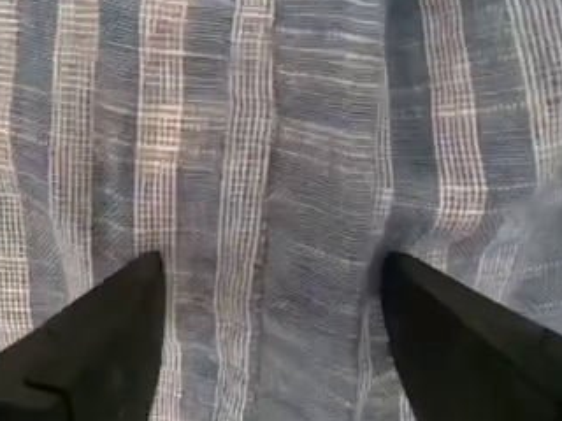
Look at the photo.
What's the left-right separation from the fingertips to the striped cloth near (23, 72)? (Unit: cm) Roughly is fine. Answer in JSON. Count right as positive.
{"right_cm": -5}
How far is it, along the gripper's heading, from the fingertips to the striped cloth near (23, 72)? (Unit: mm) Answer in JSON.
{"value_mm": 14}
